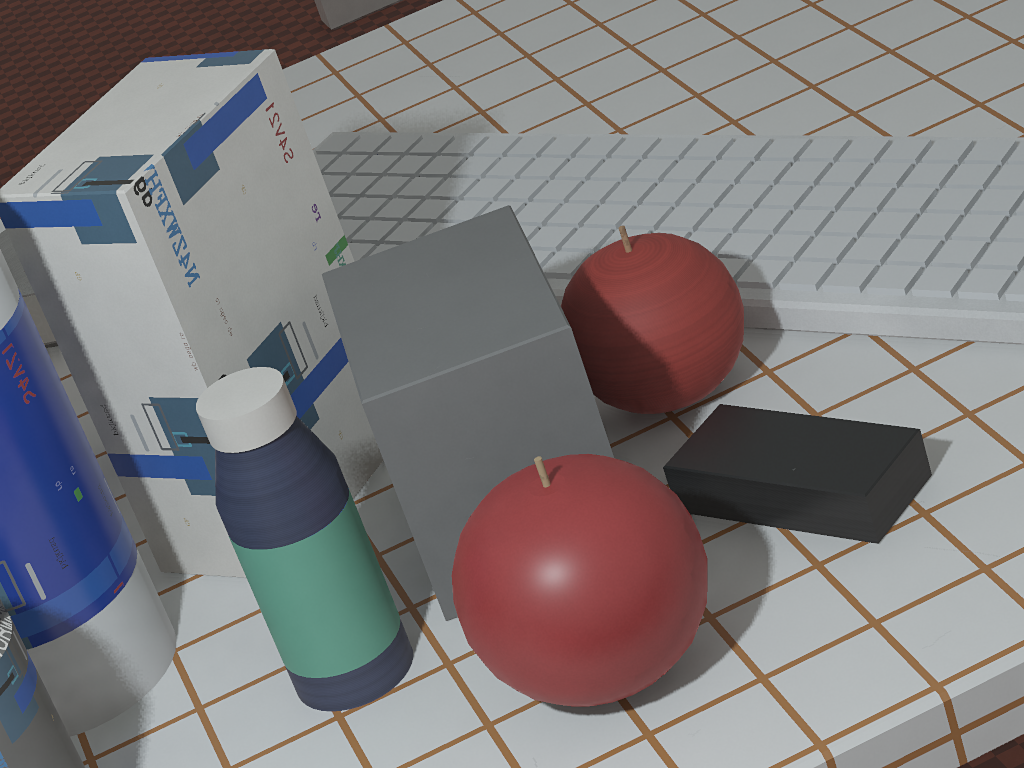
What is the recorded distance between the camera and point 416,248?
3.018ft

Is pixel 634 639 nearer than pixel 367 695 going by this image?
Yes

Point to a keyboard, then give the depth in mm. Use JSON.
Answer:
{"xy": [738, 198], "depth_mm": 1048}

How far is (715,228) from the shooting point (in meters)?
1.032

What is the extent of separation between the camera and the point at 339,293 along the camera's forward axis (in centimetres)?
90.8

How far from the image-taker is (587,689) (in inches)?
31.03

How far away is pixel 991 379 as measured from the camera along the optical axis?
0.911 meters

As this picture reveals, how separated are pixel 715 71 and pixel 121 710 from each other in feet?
1.537

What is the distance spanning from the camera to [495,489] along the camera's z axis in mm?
812

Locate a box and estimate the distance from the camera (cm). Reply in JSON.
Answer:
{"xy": [461, 373], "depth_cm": 83.9}

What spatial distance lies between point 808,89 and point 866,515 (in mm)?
361

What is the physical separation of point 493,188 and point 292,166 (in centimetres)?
20.5

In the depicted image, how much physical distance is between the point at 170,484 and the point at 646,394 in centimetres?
17.9

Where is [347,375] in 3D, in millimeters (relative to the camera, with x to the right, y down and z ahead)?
(-63, -3, 965)

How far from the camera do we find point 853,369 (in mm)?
943

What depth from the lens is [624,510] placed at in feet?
2.569

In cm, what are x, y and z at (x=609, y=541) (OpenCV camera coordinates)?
(3.0, 4.9, 77.6)

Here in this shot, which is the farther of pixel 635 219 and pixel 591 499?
pixel 635 219
